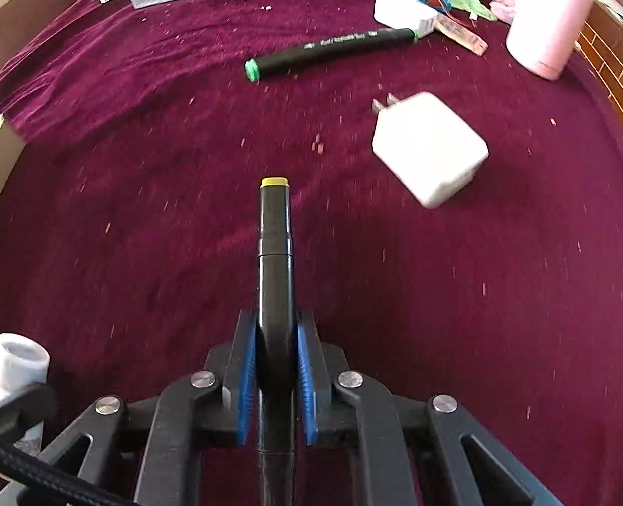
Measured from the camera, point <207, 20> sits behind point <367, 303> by 9.1cm.
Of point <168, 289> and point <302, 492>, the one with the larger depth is point <168, 289>.
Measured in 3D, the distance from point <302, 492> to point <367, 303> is 8.6cm.
